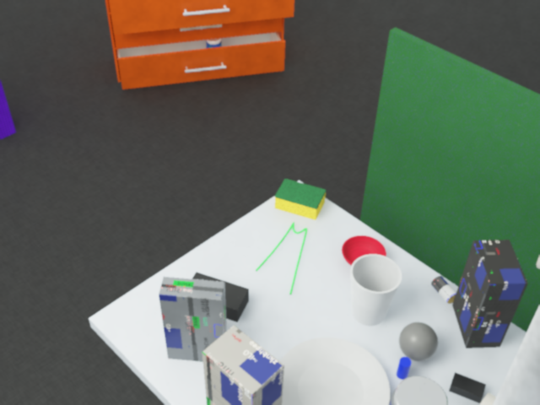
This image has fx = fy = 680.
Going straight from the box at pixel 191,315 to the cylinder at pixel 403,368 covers 36.3 centimeters.
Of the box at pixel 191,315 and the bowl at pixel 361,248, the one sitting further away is the bowl.
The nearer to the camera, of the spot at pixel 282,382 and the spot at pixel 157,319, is the spot at pixel 282,382.
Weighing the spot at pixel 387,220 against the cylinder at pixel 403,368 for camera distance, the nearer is the cylinder at pixel 403,368.
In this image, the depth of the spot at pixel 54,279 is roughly 207.6 centimeters.
